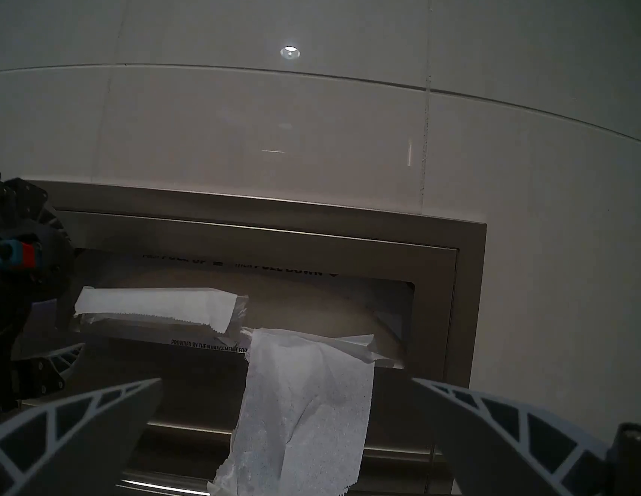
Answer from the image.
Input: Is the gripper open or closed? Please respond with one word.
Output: Open
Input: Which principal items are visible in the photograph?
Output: Metal wall dispenser, thin white paper, tiled wall, gripper fingers
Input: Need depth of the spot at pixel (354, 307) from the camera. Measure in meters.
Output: 0.349
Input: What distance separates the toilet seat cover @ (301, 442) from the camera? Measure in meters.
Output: 0.232
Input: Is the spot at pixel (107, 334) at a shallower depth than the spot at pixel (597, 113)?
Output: Yes.
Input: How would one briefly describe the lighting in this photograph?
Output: Dim, with a dark lower area
